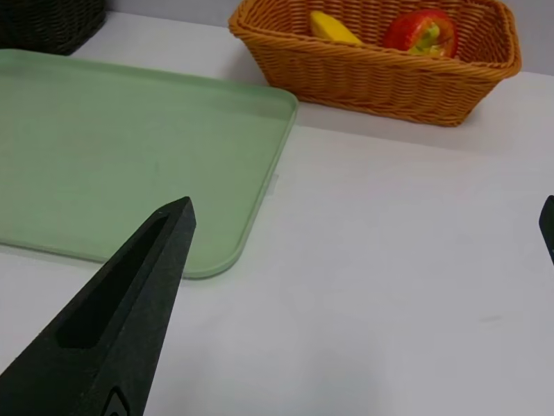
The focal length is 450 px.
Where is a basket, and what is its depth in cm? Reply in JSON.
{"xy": [387, 82], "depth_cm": 46.2}
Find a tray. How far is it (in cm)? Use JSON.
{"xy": [47, 145], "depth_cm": 43.5}
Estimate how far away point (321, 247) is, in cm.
37.1
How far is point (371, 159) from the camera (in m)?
0.455
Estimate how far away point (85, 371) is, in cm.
6.8
